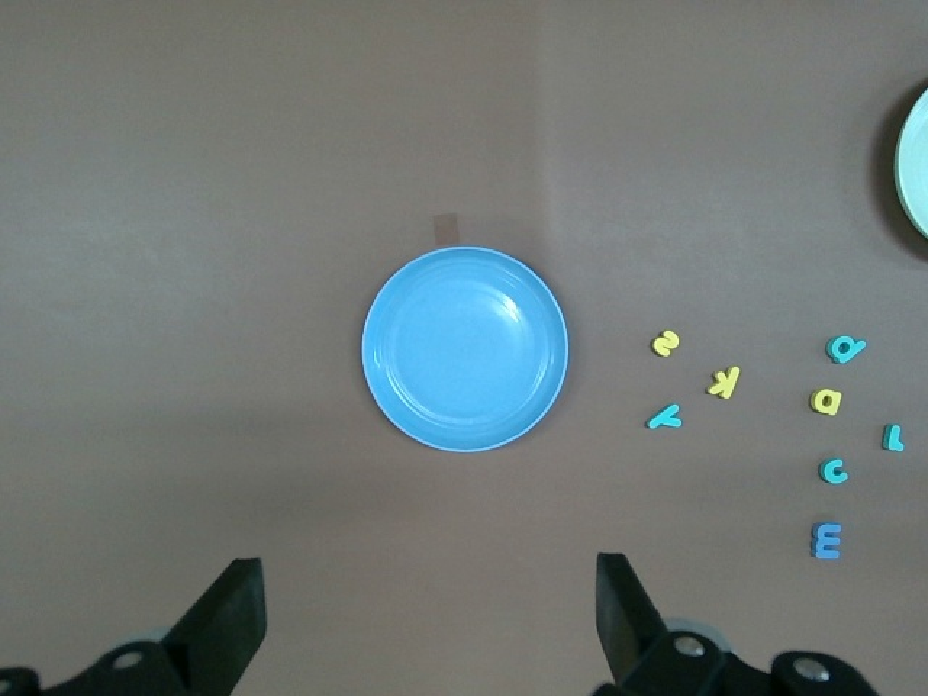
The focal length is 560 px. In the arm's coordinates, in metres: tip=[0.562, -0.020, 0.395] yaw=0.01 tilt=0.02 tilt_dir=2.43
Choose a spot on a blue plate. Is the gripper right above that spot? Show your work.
Blue plate: pixel (466, 329)
Spot straight below the gripper: (464, 386)
Gap right in the image ≈ 0.003 m
Gap up in the image ≈ 0.056 m
Image right, in the arm's axes = (cos(yaw), sin(yaw)) = (cos(0.01), sin(0.01)) = (1.000, 0.010)
Image up, in the arm's axes = (-sin(yaw), cos(yaw)) = (-0.010, 1.000)
Move = gap right × image right + gap up × image up = 0.003 × (1.000, 0.010) + 0.056 × (-0.010, 1.000) = (0.002, 0.056) m
Goal = tip + move = (0.562, -0.020) + (0.002, 0.056) = (0.564, 0.036) m
Length of the move = √(0.002² + 0.056²) = 0.056 m
Lined up (within 0.02 m)? 0.056 ≥ 0.02, so no
